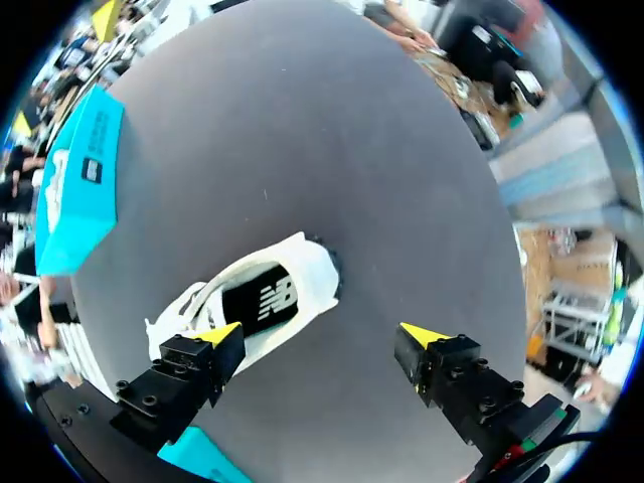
(1) Tell me the distance between the camera and pixel (354,75). (Unit: cm) Leave out the unit.
Solution: 26.6
(2) Find the distance between pixel (407,168) and pixel (452,159). (Unit: cm) Leave out the unit.
Solution: 8.6
(3) Checking: how far is pixel (407,168) from my camera right now, in cm? Leave out the unit.
Solution: 25.6
